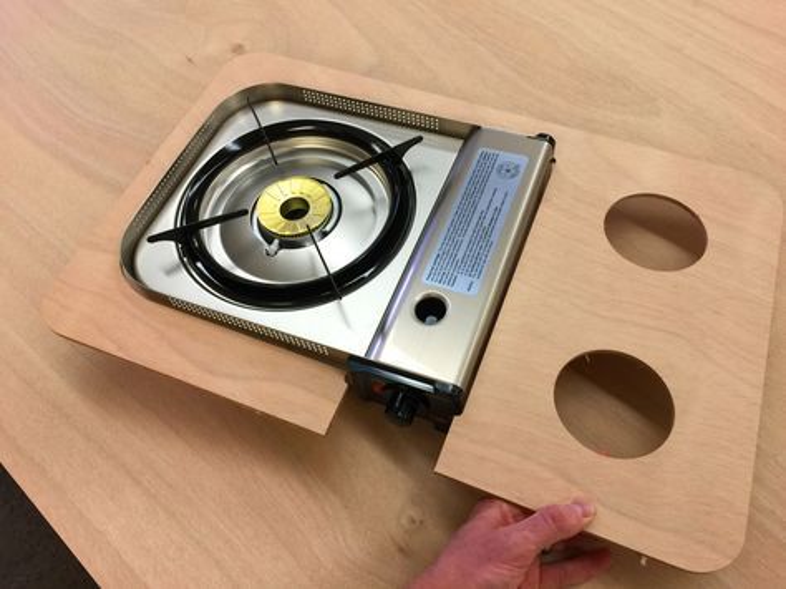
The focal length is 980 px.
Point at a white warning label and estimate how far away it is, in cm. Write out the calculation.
Position in the image: (476, 221)
Endpoints: (446, 287), (506, 153)
Apparent size = √((506 − 446)² + (287 − 153)²) = 147 px
Real size ≈ 13.0 cm
Depth = focal length × real size ÷ apparent size = 980 × 13.0 ÷ 147 = 86.7 cm
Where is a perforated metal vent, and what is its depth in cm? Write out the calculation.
Position in the image: (249, 327)
Endpoints: (168, 299), (329, 352)
Apparent size = √((329 − 168)² + (352 − 299)²) = 169 px
Real size ≈ 14.4 cm
Depth = focal length × real size ÷ apparent size = 980 × 14.4 ÷ 169 = 83.5 cm
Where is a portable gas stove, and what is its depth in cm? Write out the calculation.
Position in the image: (347, 238)
Endpoints: (145, 204), (513, 264)
Apparent size = √((513 − 145)² + (264 − 204)²) = 373 px
Real size ≈ 33.9 cm
Depth = focal length × real size ÷ apparent size = 980 × 33.9 ÷ 373 = 89.1 cm
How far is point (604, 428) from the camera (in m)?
0.854
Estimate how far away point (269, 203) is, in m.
0.913
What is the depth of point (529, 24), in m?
1.116
